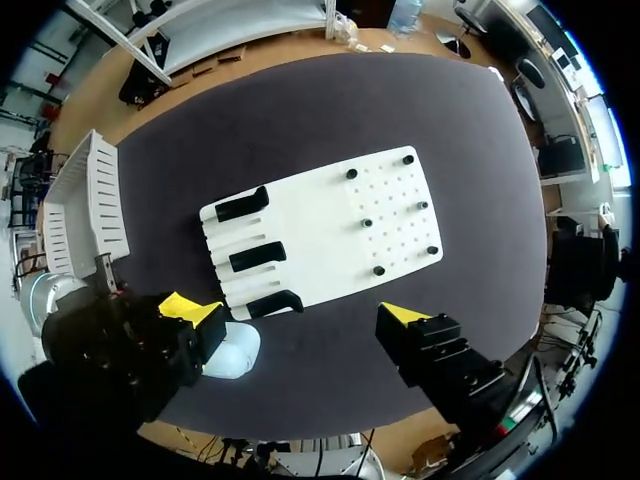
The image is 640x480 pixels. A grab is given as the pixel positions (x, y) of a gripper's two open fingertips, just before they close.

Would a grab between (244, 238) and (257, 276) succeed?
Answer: Yes

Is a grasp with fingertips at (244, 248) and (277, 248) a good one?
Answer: No

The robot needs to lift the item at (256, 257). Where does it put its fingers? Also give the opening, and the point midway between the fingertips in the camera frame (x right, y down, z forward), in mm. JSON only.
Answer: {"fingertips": [[255, 237], [266, 271]], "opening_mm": 43, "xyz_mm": [-55, 25, 244]}

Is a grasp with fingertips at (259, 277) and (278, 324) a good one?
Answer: Yes

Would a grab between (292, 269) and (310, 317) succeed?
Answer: Yes

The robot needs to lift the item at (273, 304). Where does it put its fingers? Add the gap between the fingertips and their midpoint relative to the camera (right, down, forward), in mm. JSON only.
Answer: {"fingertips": [[270, 283], [282, 315]], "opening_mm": 43, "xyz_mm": [-37, 81, 245]}

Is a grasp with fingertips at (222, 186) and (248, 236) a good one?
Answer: Yes

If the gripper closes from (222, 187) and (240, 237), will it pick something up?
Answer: Yes

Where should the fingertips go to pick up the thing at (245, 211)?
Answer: [[241, 190], [251, 223]]

